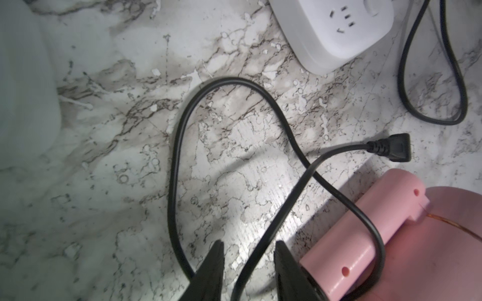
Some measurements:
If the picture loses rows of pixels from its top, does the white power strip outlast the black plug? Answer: No
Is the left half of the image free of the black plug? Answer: Yes
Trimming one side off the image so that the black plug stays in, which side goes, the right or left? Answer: Left
